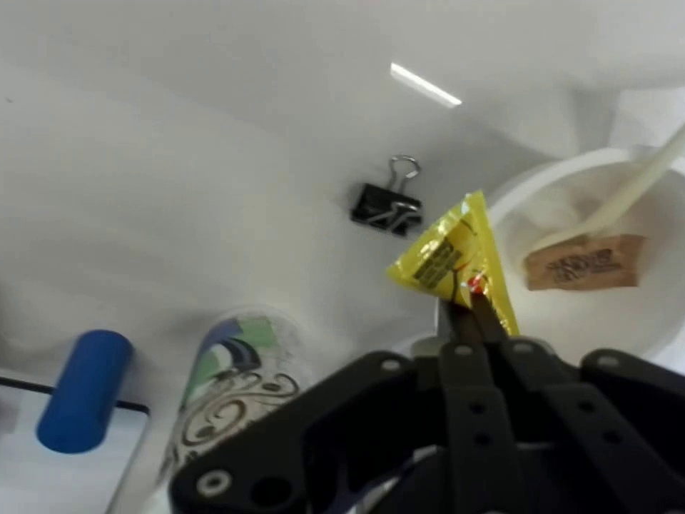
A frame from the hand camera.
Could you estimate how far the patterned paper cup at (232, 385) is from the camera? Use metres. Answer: The depth is 0.237 m.
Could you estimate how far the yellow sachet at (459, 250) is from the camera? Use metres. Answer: The depth is 0.156 m.
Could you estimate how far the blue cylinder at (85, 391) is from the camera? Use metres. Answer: The depth is 0.255 m.
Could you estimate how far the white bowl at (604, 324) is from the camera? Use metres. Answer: The depth is 0.320 m.
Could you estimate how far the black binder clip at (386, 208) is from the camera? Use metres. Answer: The depth is 0.270 m.
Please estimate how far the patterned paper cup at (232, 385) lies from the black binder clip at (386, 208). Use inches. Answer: It's about 4.5 in.
